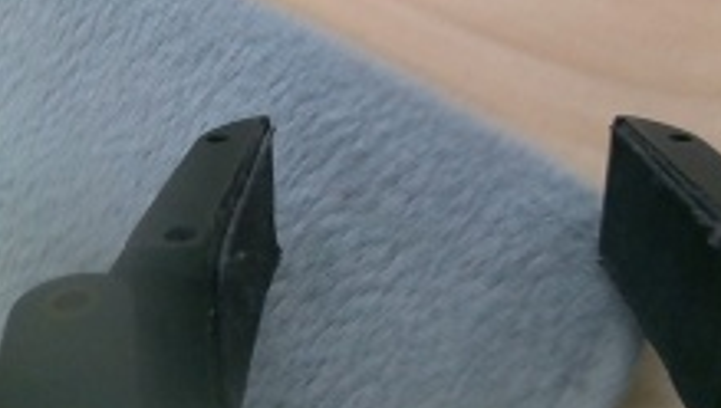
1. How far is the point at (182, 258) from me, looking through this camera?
approx. 7.3 cm
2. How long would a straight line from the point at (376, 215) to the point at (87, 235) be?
approx. 5.4 cm
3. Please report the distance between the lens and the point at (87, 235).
approx. 13.1 cm
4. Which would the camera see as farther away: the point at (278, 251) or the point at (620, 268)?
the point at (278, 251)
